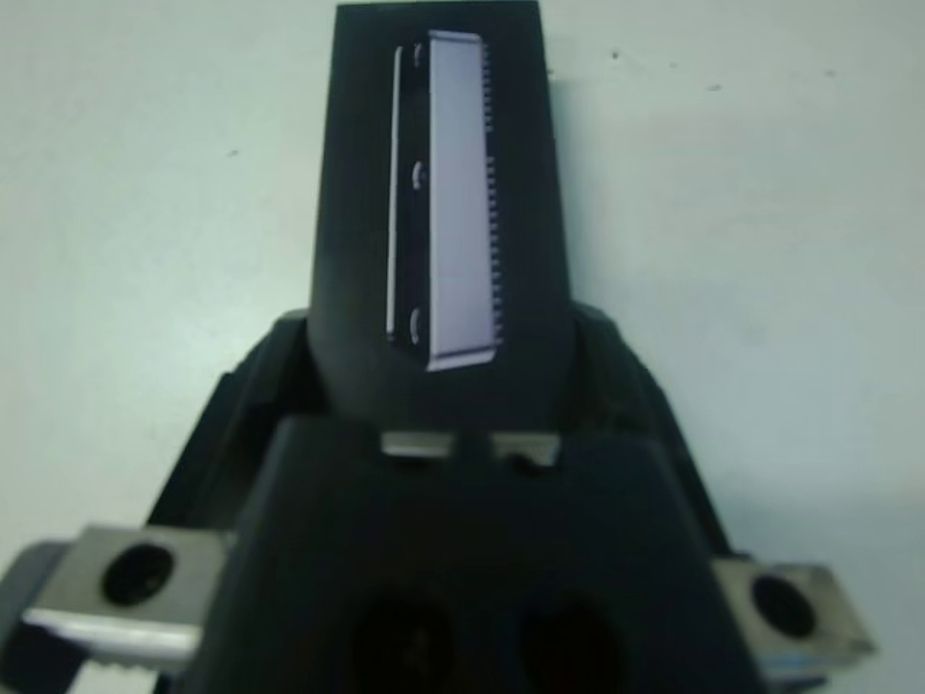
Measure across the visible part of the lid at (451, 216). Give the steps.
Physical span ≈ 5.8 cm
Endpoints: (318, 216), (561, 216)
Span in pixels = 561 - 318 = 243 px
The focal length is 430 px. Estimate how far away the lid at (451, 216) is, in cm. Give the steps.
Depth = focal length × physical span / span in pixels = 430 × 5.8 / 243 = 10.3 cm
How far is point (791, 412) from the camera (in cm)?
10.5
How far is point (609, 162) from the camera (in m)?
0.124
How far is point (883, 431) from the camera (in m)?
0.101
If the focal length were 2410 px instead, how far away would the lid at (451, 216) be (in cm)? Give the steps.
Depth = focal length × physical span / span in pixels = 2410 × 5.8 / 243 = 57.5 cm
